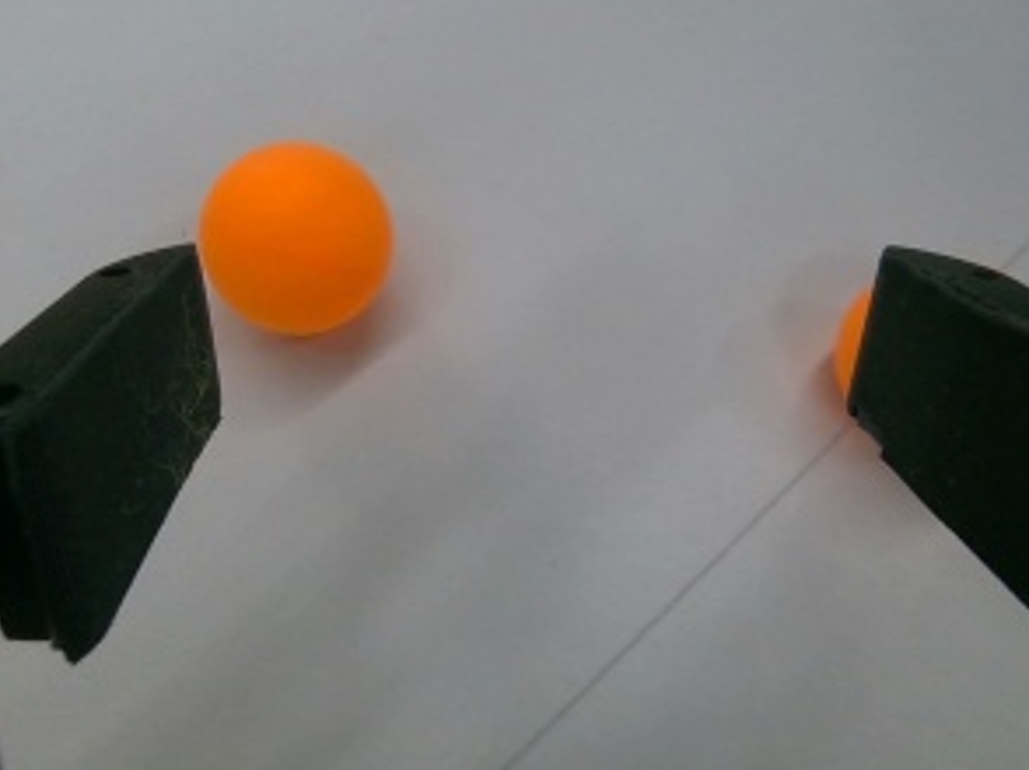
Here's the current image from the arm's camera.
- the orange ball at (x=292, y=225) width, estimated: 3.8 centimetres
